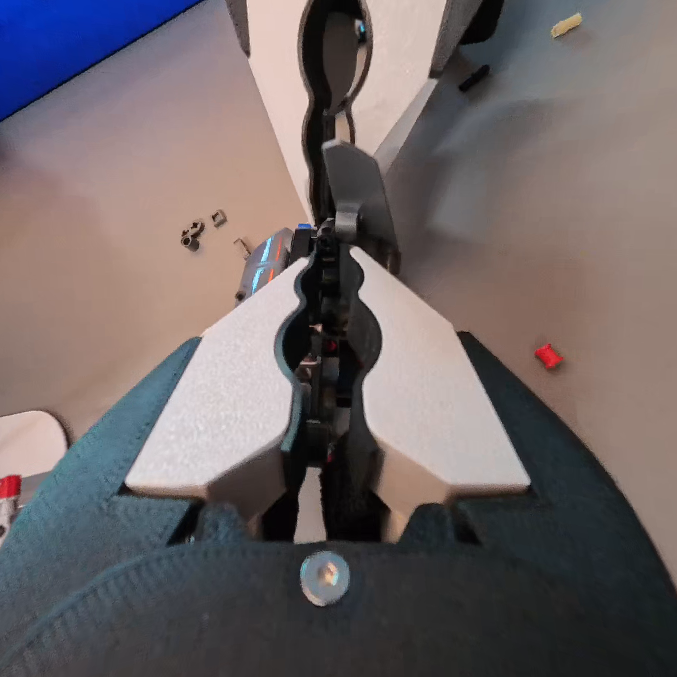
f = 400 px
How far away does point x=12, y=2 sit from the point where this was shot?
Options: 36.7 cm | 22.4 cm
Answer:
22.4 cm
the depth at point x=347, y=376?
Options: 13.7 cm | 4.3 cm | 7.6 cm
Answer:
13.7 cm
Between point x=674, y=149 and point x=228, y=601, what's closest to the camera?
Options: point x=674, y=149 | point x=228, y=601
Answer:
point x=228, y=601
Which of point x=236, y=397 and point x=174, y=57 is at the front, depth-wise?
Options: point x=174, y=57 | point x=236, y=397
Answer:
point x=236, y=397
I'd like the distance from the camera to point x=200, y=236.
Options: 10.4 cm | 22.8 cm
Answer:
22.8 cm
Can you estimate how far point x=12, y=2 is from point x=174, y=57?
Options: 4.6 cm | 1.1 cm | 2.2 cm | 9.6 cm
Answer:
9.6 cm
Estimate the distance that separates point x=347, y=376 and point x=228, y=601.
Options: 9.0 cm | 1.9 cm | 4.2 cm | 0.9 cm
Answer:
9.0 cm
